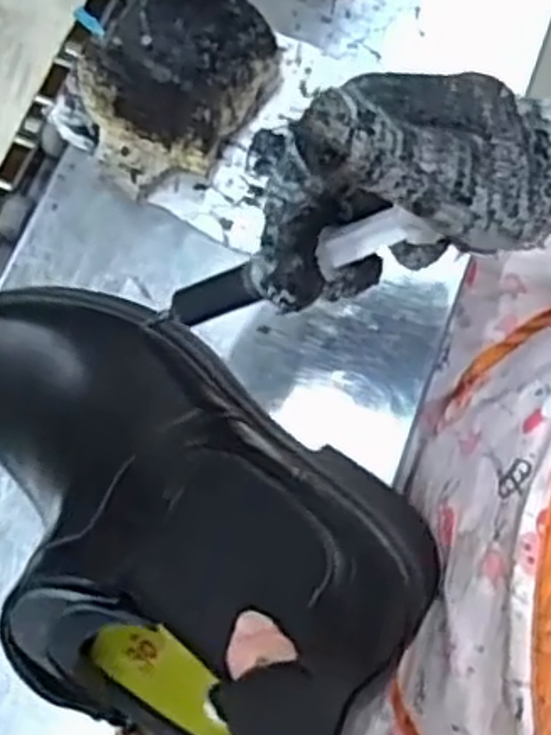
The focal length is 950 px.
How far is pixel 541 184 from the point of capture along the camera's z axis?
331 millimetres

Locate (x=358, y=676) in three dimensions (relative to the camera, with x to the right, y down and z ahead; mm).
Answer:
(27, 100, 332)

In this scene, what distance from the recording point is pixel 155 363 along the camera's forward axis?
417mm

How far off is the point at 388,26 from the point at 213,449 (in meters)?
0.286

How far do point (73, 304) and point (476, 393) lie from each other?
0.635ft

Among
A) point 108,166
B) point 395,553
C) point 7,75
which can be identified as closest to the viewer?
point 395,553

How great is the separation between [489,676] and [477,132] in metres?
0.200

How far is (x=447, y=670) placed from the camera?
1.277 ft

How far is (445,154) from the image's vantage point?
1.015 feet

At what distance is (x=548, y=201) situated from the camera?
0.333 meters

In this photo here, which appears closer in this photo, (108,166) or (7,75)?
(108,166)

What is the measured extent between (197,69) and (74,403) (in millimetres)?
172

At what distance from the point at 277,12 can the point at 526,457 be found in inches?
11.88

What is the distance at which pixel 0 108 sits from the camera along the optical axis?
55.6 centimetres

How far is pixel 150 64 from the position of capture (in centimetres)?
42.9

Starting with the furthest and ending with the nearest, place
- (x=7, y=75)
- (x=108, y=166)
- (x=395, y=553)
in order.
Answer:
1. (x=7, y=75)
2. (x=108, y=166)
3. (x=395, y=553)

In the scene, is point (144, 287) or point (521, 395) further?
point (144, 287)

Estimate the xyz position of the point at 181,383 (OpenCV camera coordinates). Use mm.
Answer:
(-41, 6, 413)

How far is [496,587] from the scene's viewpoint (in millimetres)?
378

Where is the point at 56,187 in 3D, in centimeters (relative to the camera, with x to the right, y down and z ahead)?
(-12.1, -10.0, 51.3)

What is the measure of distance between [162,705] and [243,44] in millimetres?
301

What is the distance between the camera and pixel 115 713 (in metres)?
0.331
